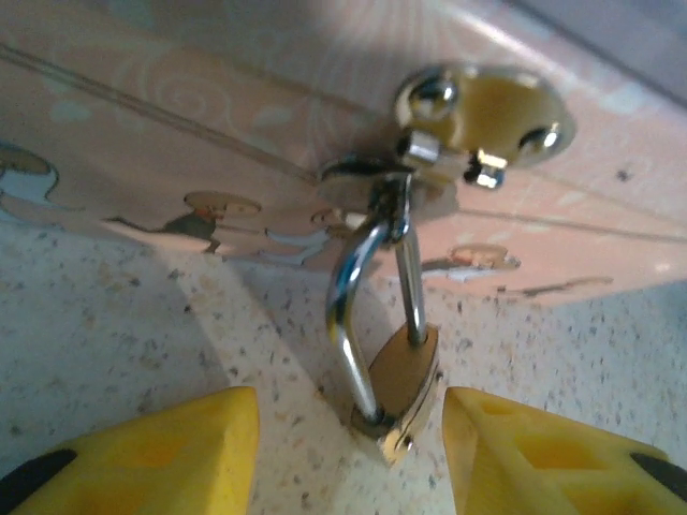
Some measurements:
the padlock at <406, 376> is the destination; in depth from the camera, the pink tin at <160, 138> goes farther
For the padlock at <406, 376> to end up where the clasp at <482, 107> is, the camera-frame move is 0.001 meters right, 0.042 meters up and 0.049 meters back.
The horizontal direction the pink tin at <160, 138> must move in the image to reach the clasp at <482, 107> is right.
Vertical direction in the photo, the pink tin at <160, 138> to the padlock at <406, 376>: down.
